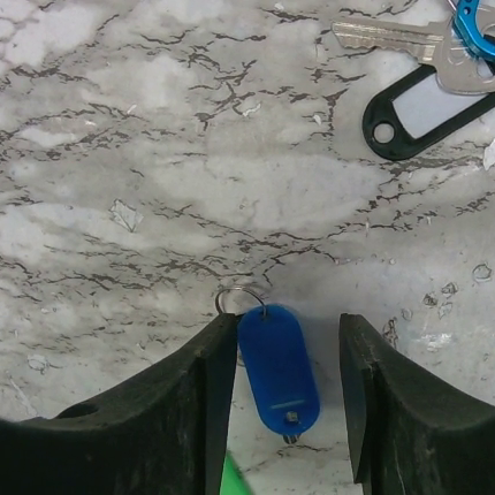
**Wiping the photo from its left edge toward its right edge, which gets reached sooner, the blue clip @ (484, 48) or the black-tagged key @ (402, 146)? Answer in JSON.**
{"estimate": "the black-tagged key"}

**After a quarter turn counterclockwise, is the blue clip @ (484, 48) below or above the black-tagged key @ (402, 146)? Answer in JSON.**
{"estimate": "above"}

